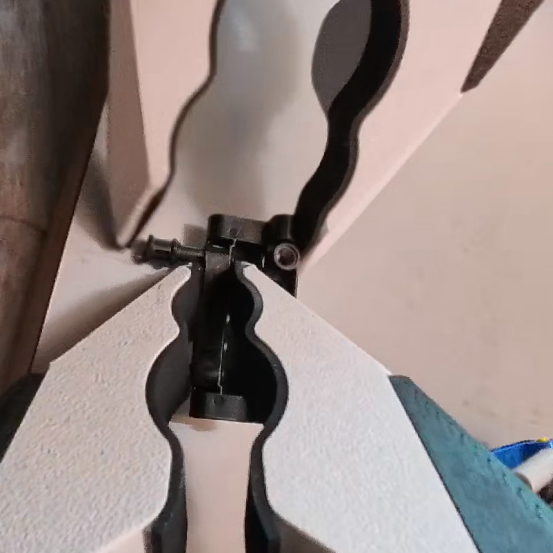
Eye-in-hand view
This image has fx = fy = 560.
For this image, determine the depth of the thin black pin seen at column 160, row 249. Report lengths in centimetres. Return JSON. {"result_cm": 15.1}
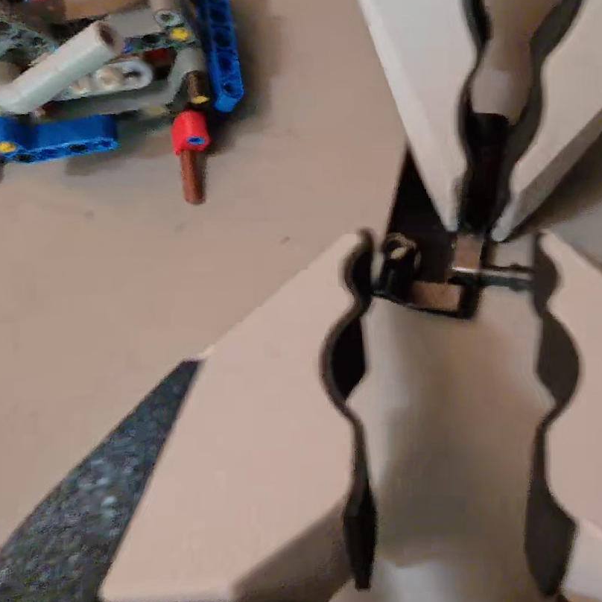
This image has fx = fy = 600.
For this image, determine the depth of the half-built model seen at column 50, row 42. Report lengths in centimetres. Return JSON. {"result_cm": 18.1}
